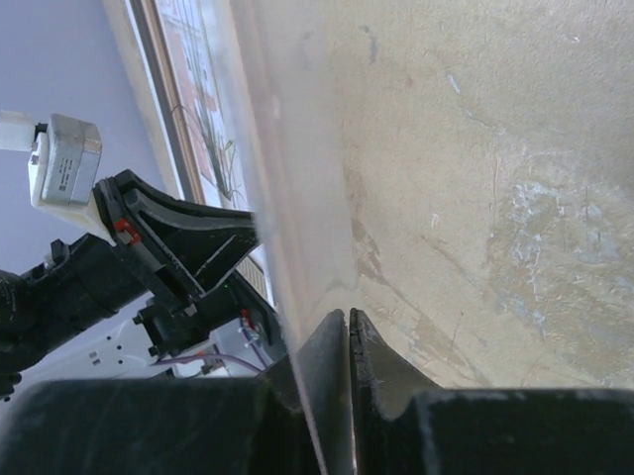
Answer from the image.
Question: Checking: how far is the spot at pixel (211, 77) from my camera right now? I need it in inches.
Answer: Approximately 15.8 inches

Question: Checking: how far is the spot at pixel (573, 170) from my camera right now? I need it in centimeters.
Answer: Approximately 15.0 centimeters

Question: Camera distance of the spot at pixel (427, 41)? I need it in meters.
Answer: Approximately 0.184 meters

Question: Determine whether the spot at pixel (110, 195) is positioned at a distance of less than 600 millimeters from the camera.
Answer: Yes

